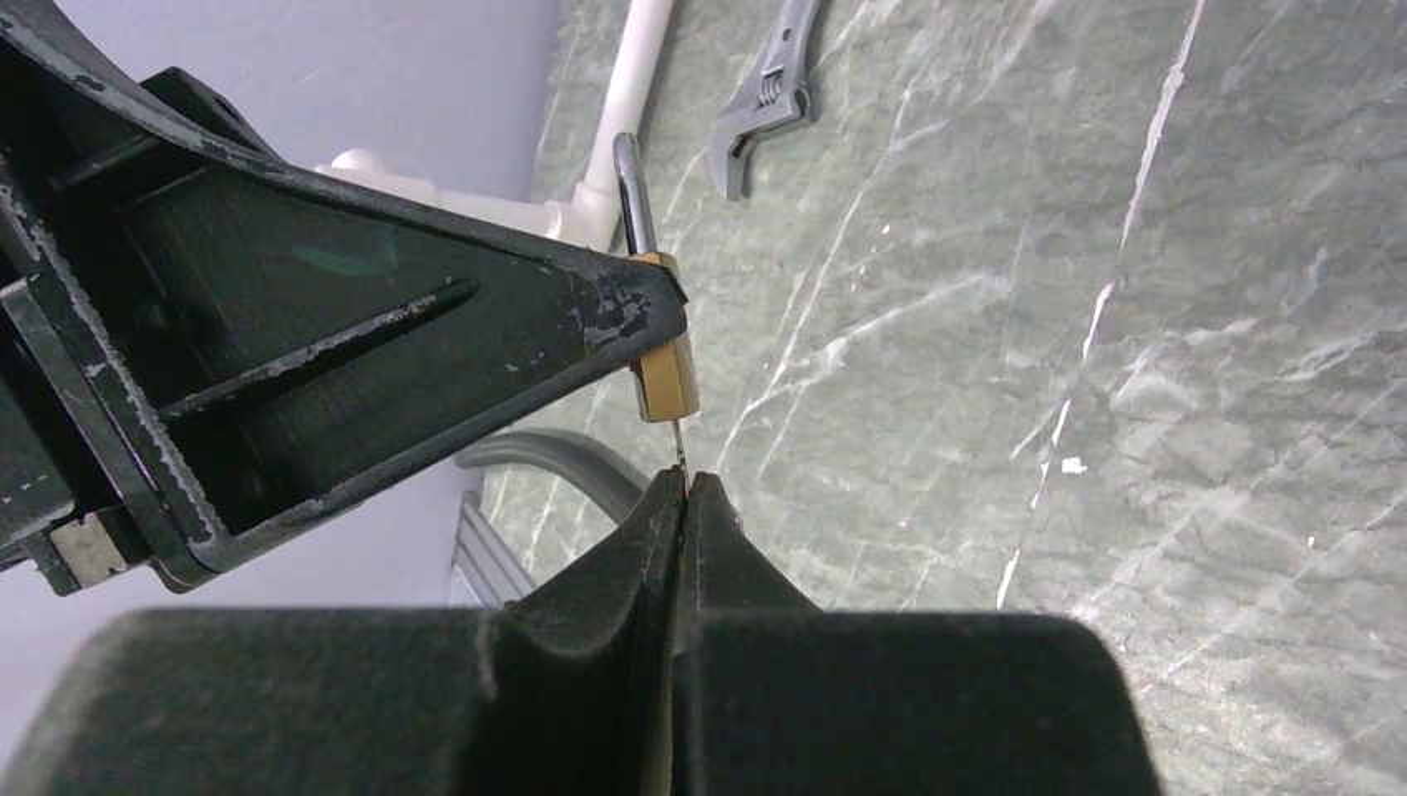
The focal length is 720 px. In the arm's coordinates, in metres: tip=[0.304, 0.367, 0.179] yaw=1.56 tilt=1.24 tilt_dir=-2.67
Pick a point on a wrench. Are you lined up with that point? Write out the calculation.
Wrench: pixel (765, 113)
Spot straight below the gripper: (688, 484)
Offset right in the picture: about -0.135 m (measured in the arm's xy plane; from this camera angle, the point appears right of the landing spot)
Offset up in the picture: about 0.184 m
Picture right, in the arm's axes = (cos(yaw), sin(yaw)) = (cos(1.56), sin(1.56)) = (0.011, 1.000)
Picture up, in the arm's axes = (-sin(yaw), cos(yaw)) = (-1.000, 0.011)
Move = offset right * picture right + offset up * picture up = -0.135 * (0.011, 1.000) + 0.184 * (-1.000, 0.011) = (-0.185, -0.133) m
New position = tip + move = (0.304, 0.367) + (-0.185, -0.133) = (0.119, 0.234) m
Length of the move = sqrt((-0.185)^2 + (-0.133)^2) = 0.228 m
Lined up (within 0.02 m)? 0.228 >= 0.02, so no
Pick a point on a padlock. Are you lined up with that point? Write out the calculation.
Padlock: pixel (669, 373)
Spot straight below the gripper: (688, 484)
Offset right in the picture: about 0.015 m (measured in the arm's xy plane; from this camera angle, the point appears left of the landing spot)
Offset up in the picture: about 0.020 m
Picture right, in the arm's axes = (cos(yaw), sin(yaw)) = (cos(1.56), sin(1.56)) = (0.011, 1.000)
Picture up, in the arm's axes = (-sin(yaw), cos(yaw)) = (-1.000, 0.011)
Move = offset right * picture right + offset up * picture up = 0.015 * (0.011, 1.000) + 0.020 * (-1.000, 0.011) = (-0.020, 0.015) m
New position = tip + move = (0.304, 0.367) + (-0.020, 0.015) = (0.284, 0.382) m
Length of the move = sqrt((-0.020)^2 + 0.015^2) = 0.025 m
Lined up (within 0.02 m)? 0.025 >= 0.02, so no
